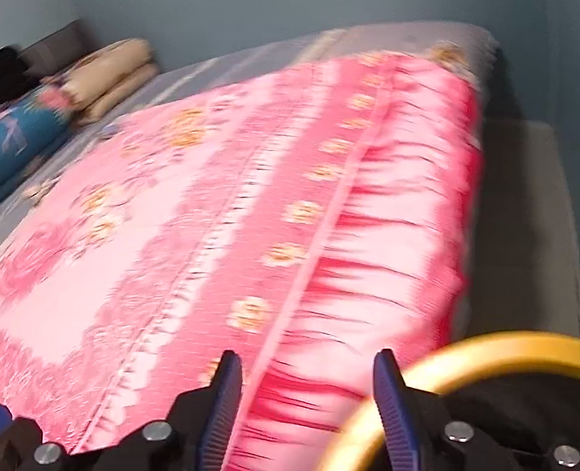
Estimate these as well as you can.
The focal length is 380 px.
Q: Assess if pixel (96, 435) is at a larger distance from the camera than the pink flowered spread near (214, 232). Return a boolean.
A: False
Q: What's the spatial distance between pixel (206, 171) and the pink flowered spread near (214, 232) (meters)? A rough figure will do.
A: ~0.19 m
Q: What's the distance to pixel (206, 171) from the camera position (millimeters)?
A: ~712 mm
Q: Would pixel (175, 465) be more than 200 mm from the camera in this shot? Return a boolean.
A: False
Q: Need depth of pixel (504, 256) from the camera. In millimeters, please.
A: ~929 mm
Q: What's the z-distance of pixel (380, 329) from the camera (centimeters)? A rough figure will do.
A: ~35 cm
